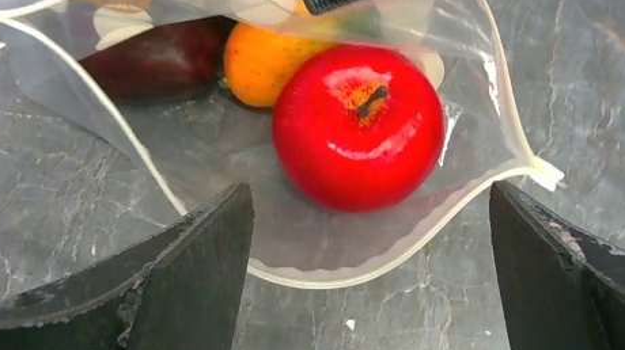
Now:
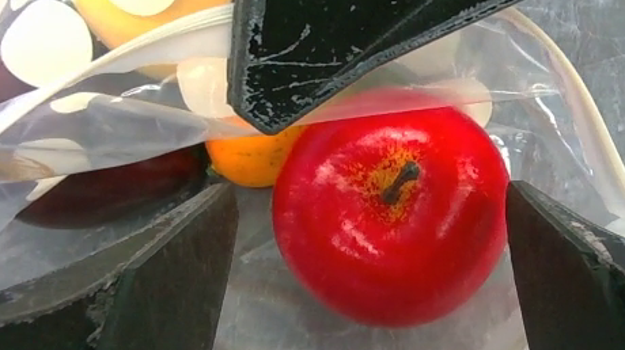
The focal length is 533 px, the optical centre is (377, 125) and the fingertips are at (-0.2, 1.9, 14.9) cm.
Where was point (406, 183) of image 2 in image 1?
[376, 101]
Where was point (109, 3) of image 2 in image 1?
out of view
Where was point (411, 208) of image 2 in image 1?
[375, 119]
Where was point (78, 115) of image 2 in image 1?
out of view
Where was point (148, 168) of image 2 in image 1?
[180, 63]
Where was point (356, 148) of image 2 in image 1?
[347, 72]
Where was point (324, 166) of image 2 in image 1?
[322, 79]
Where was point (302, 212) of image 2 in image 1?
[300, 106]
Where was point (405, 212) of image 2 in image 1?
[371, 122]
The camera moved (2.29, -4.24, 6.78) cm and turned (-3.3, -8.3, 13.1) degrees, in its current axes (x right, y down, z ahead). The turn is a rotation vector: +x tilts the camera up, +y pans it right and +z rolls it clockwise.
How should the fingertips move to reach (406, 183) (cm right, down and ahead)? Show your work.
In image 1: (376, 101)
Lens distortion: small
Corrected for the turn = (376, 101) rotated by (3.3, 8.3, -13.1) degrees = (444, 62)
Shift in y = 62 - 183 = -121 px
Pixels from centre = 62 - 125 = -63 px
Depth = (focal length × move down - pixels from centre × move ahead) / shift = (533 × (-4.24) - (-63) × 6.78) / (-121) = (-2259.92 - (-427.14)) / (-121) = -1832.78 / (-121) = 15.1 cm
Right of the camera = (x - centre x) × depth / focal length = (406 - 377) × 15.1 / 533 = 0.8 cm
Down from the camera = (y - centre y) × depth / focal length = (183 - 125) × 15.1 / 533 = 1.6 cm
From the fingertips = (right, down, depth) - fingertips = (0.8, 1.6, 15.1) - (-0.2, 1.9, 14.9) = (1.0, -0.3, 0.2) cm
Would the fingertips close on that exact spot? yes
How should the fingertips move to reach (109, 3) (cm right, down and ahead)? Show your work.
In image 1: out of view, so can't triangulate
Depth by eye ≈ 16.6 cm
Right of the camera ≈ -8.5 cm
Down from the camera ≈ -3.8 cm
From the fingertips = (right, down, depth) - fingertips = (-8.5, -3.8, 16.6) - (-0.2, 1.9, 14.9) = (-8.3, -5.7, 1.7) cm
Would the fingertips close on that exact spot? no
